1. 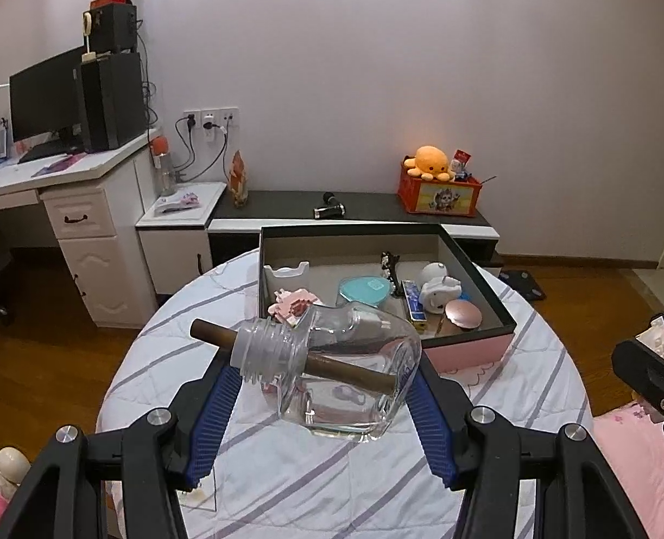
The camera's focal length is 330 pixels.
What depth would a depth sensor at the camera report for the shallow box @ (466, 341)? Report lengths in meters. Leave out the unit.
0.33
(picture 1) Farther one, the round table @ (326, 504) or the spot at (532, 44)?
spot at (532, 44)
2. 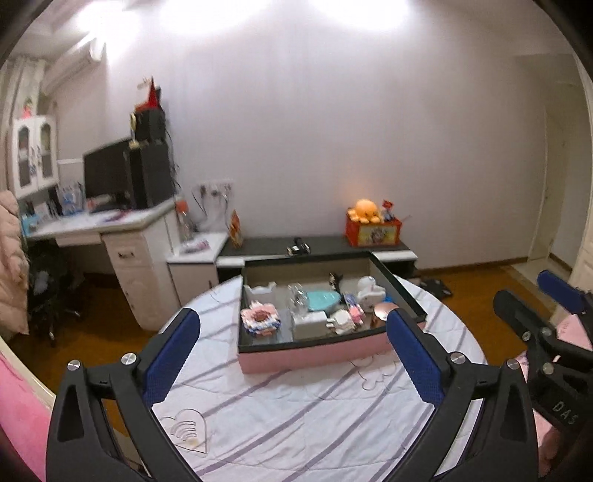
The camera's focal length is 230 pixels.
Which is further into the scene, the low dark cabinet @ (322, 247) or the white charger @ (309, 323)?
low dark cabinet
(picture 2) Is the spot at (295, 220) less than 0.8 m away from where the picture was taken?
No.
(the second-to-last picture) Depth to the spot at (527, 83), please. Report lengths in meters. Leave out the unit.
1.25
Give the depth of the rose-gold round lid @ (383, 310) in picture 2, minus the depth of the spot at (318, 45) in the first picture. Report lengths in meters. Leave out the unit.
-0.83
